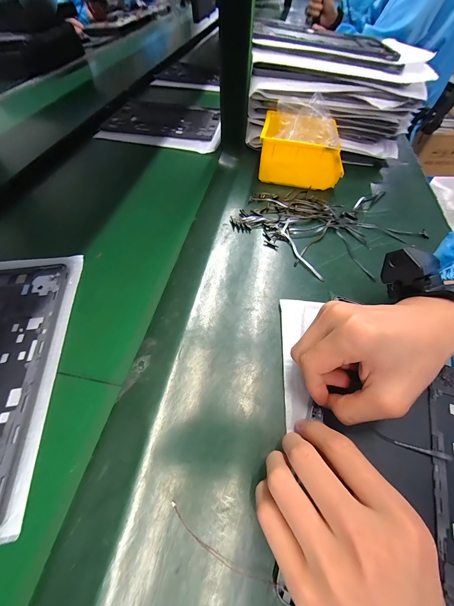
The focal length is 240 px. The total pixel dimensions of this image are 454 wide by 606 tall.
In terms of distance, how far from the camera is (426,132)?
107.7 centimetres

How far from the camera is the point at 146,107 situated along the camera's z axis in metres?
0.589

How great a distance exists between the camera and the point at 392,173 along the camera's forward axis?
1.488 ft

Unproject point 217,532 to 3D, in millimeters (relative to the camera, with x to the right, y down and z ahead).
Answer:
(-7, 167, 174)

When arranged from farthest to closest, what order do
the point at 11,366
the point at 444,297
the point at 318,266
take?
1. the point at 318,266
2. the point at 11,366
3. the point at 444,297

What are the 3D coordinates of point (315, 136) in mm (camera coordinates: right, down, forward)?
(144, -273, 390)

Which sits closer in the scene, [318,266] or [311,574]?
[311,574]

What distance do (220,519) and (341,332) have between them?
16.5cm

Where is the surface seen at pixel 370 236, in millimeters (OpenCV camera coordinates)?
(214, -100, 356)

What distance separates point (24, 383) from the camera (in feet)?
0.741

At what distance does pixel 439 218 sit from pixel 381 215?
0.079 metres

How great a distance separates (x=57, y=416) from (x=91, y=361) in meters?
0.054

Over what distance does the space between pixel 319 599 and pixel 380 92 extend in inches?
23.07

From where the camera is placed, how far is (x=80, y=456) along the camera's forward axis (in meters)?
0.199

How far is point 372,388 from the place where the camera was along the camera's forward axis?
0.574 ft

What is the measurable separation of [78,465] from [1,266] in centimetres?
26.6

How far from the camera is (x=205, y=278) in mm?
296

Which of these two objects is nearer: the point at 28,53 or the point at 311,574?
the point at 311,574

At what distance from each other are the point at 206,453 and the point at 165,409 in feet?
0.165

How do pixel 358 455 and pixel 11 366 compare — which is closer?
pixel 358 455

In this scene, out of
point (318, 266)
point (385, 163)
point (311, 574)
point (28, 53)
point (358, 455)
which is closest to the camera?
point (311, 574)

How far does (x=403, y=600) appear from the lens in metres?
0.112

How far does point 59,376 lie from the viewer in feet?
0.769
